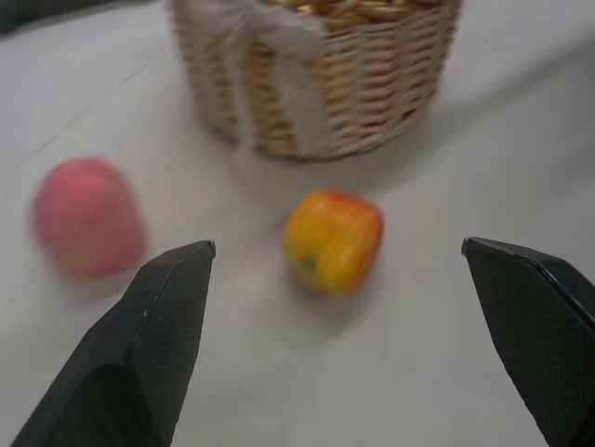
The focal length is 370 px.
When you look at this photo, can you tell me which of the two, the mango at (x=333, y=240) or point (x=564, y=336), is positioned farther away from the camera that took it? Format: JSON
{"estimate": "mango at (x=333, y=240)"}
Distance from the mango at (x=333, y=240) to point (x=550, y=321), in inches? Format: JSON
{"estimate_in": 4.4}
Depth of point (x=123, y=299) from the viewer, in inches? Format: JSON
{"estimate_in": 2.6}
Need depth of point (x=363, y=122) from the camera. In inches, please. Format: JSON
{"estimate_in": 8.4}
